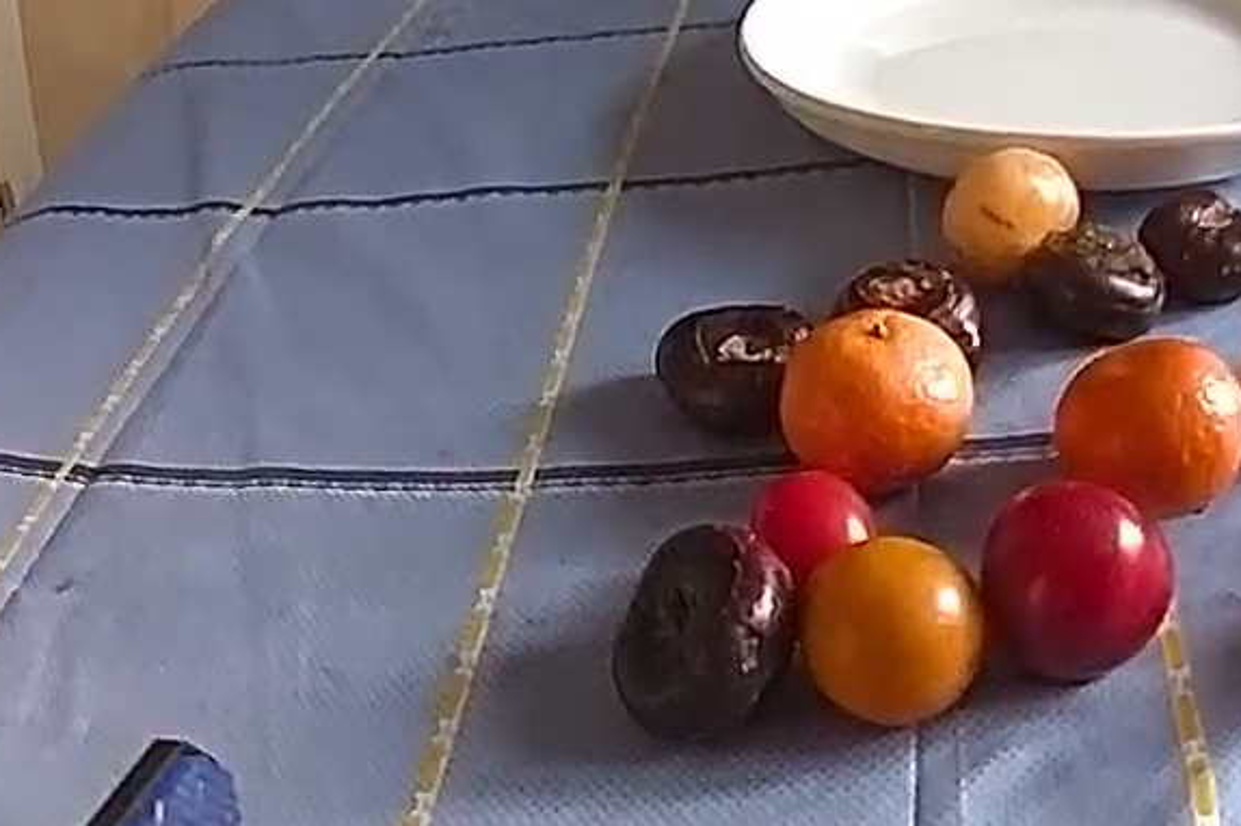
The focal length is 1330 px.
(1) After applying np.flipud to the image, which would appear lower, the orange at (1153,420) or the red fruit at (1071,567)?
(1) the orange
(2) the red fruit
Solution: 1
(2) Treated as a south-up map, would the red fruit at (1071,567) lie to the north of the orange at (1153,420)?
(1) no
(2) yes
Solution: 2
